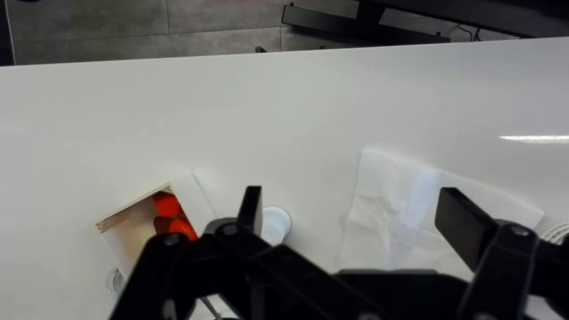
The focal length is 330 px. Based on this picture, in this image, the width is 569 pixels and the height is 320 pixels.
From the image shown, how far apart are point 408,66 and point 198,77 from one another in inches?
10.68

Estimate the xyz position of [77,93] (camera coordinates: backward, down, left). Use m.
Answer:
(-0.470, -0.099, 0.303)

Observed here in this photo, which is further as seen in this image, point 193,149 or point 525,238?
point 193,149

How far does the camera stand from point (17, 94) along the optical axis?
0.484 m

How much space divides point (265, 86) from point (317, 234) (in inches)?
8.54

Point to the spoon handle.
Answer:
(209, 306)

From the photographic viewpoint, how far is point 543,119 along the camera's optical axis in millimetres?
390

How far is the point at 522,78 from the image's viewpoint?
385 mm

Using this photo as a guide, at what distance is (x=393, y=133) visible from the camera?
16.46 inches

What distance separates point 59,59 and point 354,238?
1.569 metres

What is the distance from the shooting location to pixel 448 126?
407mm

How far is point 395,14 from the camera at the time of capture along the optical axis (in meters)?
1.159

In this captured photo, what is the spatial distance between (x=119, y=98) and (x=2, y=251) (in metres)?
0.342

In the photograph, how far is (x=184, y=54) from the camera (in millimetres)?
1338

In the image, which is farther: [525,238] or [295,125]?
[295,125]

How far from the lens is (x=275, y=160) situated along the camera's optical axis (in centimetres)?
44.7

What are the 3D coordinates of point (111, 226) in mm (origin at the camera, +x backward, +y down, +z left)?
(-454, 90, 244)

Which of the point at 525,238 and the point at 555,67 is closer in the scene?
the point at 525,238
